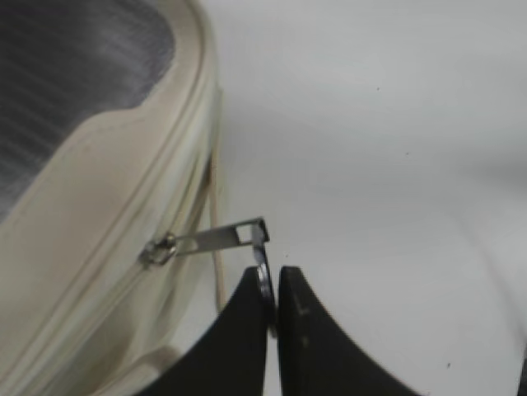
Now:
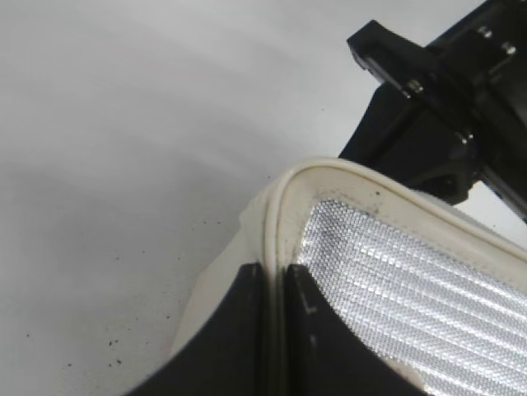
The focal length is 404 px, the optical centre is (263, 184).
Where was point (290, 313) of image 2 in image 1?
on the gripper
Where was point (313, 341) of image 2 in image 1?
on the gripper
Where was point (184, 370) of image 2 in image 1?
on the gripper
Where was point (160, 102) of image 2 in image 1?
out of view
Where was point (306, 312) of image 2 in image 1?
on the gripper
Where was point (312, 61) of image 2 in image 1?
out of view
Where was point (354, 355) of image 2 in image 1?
on the gripper
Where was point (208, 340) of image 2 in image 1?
on the gripper
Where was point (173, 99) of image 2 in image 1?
out of view
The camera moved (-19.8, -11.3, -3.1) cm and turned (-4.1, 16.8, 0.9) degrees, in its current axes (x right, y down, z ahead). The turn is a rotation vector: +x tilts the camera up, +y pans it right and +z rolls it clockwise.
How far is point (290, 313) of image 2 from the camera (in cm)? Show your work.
Same point in image 1: it moves with the camera, so can't triangulate
Depth ≈ 9.7 cm
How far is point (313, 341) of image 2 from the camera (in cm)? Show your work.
Same point in image 1: it moves with the camera, so can't triangulate
Depth ≈ 7.8 cm
